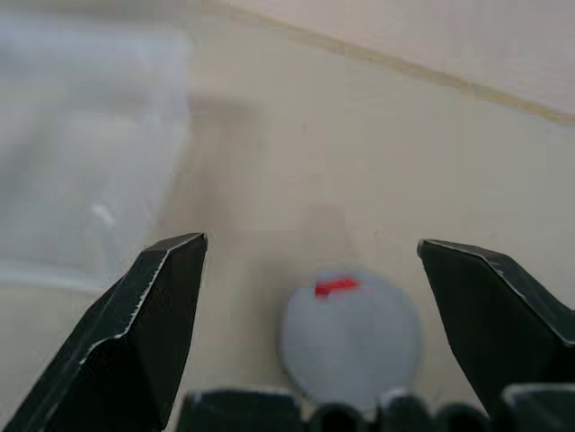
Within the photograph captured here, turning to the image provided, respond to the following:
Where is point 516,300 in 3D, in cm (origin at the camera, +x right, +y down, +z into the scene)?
(4.4, 1.6, 6.5)

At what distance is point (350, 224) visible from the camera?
0.174 meters

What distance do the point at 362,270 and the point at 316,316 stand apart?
31 mm

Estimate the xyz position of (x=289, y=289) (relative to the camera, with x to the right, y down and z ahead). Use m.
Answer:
(0.004, 0.030, 0.147)

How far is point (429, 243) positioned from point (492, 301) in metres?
0.030

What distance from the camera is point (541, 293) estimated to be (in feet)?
0.213

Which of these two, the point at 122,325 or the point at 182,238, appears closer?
the point at 122,325

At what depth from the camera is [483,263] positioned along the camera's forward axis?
0.074m

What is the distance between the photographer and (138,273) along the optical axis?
0.225ft

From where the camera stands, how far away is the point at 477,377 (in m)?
0.076

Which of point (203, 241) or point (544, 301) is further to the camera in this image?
point (203, 241)

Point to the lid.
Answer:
[350, 335]

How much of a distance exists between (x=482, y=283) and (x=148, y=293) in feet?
0.220

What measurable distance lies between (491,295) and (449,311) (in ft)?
0.060

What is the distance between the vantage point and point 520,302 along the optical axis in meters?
0.064

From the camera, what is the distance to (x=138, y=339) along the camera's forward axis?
6.0cm

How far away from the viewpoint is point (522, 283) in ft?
0.220

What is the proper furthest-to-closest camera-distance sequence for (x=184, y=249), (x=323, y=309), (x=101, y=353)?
1. (x=323, y=309)
2. (x=184, y=249)
3. (x=101, y=353)
